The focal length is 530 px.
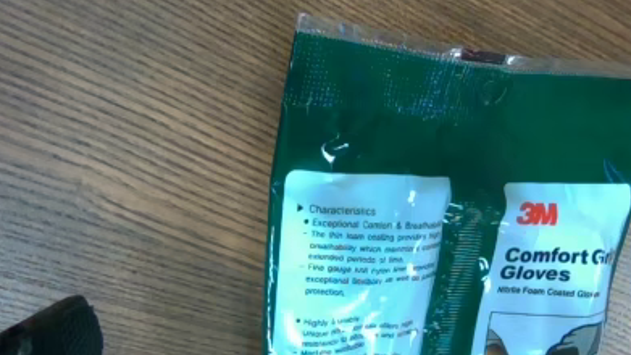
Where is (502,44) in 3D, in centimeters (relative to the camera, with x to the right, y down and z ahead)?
(6.3, -4.5, 16.9)

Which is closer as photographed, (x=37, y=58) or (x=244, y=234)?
(x=37, y=58)

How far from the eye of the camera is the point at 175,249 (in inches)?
6.57

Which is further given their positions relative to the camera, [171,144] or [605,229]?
[605,229]

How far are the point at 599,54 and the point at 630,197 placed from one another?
0.054m

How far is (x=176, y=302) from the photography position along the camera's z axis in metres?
0.171

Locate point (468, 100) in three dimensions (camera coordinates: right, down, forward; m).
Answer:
(0.048, -0.024, 0.158)

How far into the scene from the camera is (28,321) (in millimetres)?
87

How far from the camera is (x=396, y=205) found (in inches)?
6.34

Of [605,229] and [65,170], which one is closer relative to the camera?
[65,170]

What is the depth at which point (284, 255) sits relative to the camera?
159 millimetres

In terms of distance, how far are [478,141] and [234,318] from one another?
97mm

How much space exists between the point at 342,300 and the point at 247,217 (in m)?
0.039

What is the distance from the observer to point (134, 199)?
16.1cm

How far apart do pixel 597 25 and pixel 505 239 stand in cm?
8.3

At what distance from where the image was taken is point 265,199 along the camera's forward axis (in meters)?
0.168

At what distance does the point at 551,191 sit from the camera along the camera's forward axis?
0.558 ft

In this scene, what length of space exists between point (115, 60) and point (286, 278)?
0.260 feet

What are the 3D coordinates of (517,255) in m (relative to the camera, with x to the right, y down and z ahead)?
(0.068, 0.026, 0.172)

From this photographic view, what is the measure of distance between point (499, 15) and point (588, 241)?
85 mm

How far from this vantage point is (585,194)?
174 millimetres
